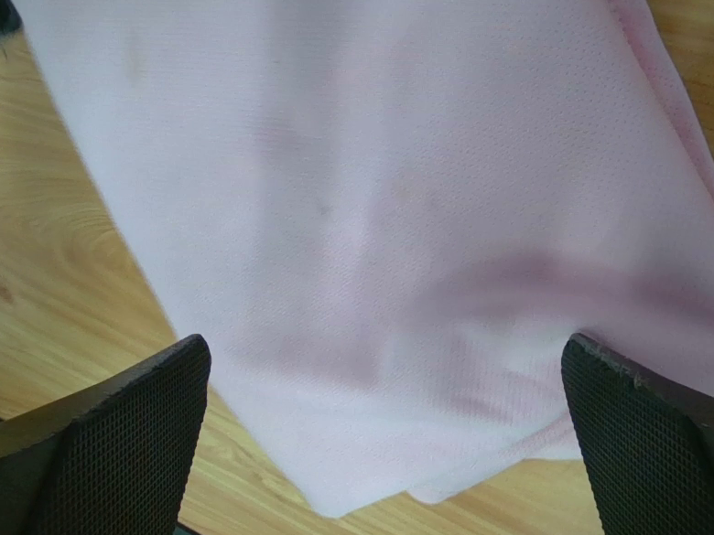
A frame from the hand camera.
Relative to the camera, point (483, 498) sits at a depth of 0.25 m.
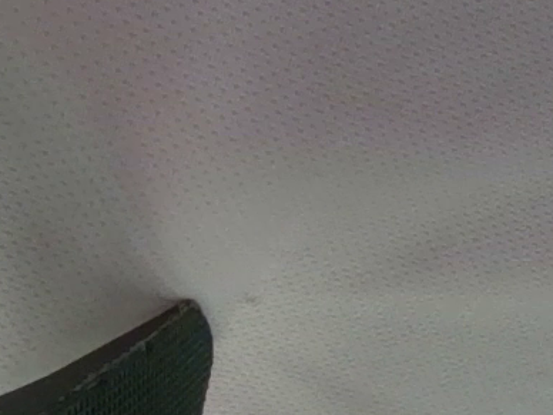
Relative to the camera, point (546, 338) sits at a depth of 0.16 m.
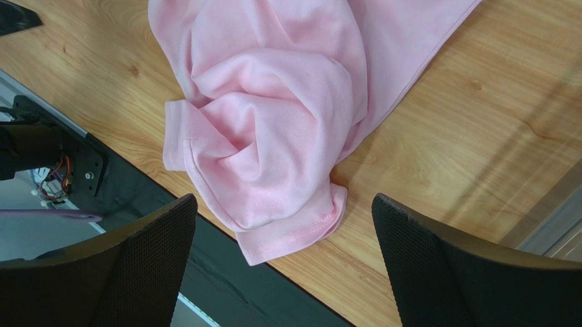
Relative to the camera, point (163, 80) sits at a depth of 0.35 m.
